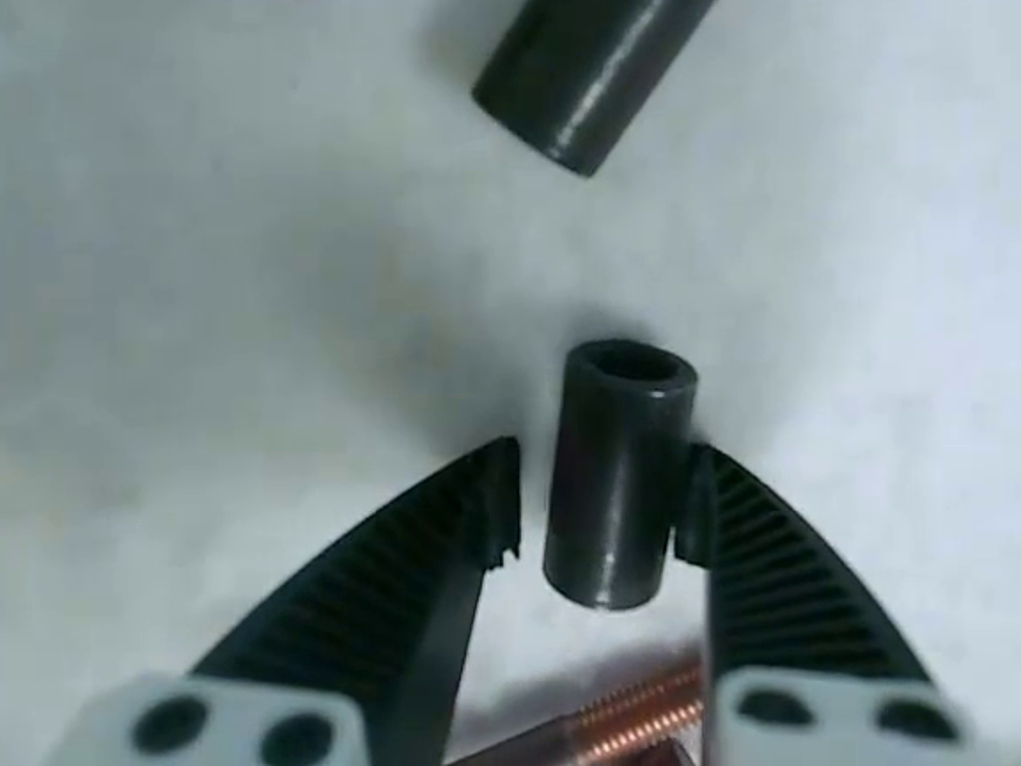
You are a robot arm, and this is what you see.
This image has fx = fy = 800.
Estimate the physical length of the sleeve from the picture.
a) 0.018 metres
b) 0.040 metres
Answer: b) 0.040 metres
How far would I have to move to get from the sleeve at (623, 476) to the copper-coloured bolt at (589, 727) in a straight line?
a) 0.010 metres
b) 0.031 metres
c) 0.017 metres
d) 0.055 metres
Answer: d) 0.055 metres
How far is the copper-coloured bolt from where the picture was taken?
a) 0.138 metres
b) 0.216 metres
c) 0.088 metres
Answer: a) 0.138 metres
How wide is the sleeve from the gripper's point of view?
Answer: 0.019 metres
